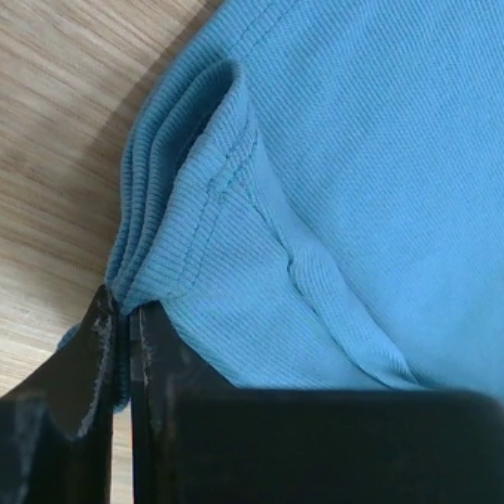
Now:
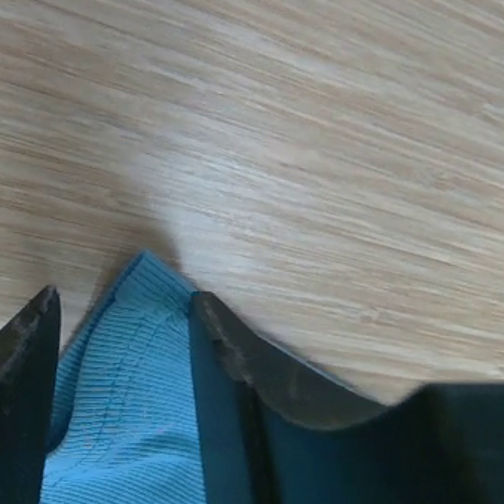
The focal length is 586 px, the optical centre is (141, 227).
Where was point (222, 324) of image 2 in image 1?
on the gripper
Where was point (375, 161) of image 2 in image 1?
out of view
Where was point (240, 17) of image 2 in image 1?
out of view
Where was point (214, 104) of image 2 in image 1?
out of view
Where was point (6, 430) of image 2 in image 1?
on the gripper
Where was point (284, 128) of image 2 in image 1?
out of view
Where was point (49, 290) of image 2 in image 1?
on the gripper
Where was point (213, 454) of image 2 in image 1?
on the gripper
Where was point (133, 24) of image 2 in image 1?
out of view
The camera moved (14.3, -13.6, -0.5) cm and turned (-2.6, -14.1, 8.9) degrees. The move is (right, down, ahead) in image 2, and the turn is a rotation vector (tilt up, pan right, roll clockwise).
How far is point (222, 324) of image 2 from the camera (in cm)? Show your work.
In image 1: it moves with the camera, so can't triangulate
Depth by eye: about 11.5 cm
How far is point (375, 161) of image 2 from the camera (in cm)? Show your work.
In image 1: out of view, so can't triangulate
Depth by eye: about 16.1 cm
